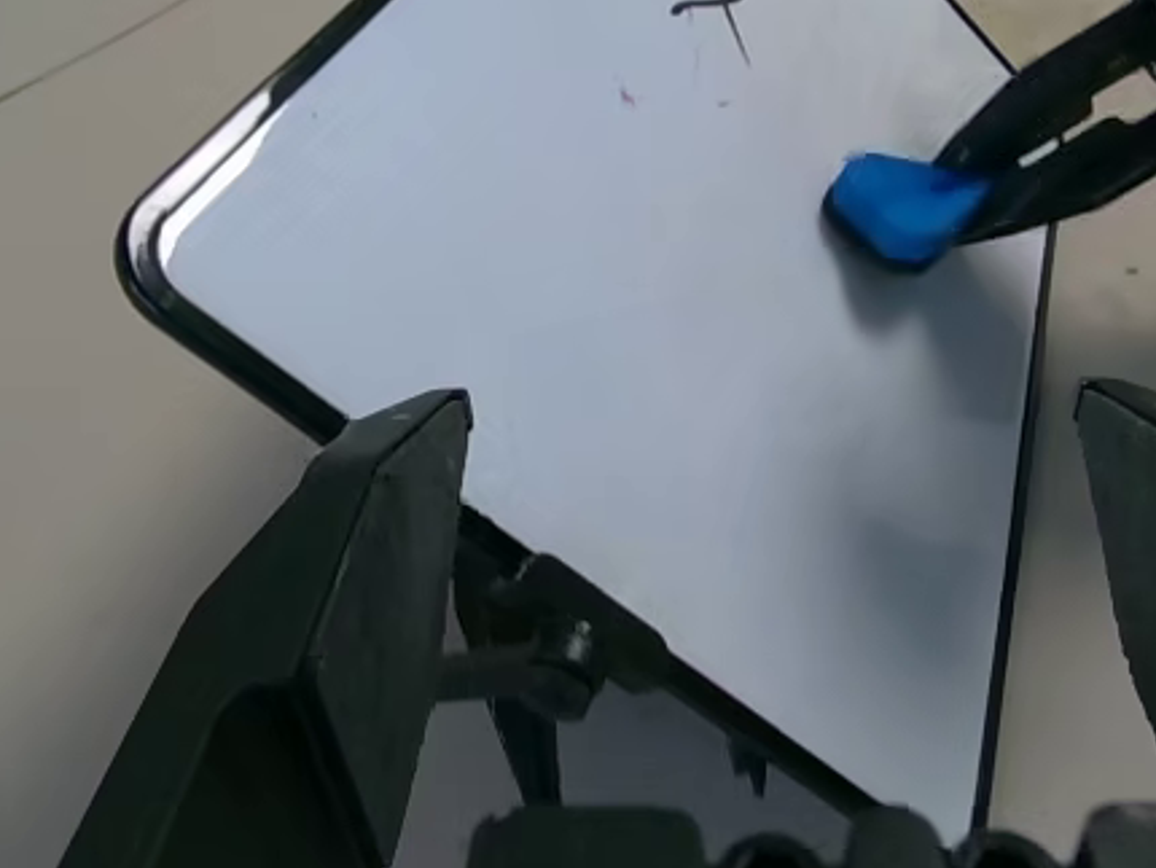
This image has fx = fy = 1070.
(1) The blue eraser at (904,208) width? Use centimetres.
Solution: Around 3.5 centimetres.
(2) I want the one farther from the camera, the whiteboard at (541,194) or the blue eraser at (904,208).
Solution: The blue eraser.
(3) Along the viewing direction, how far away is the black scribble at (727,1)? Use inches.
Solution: Around 11.0 inches.
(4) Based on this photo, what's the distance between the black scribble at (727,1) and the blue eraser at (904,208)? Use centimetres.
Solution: Around 7.3 centimetres.
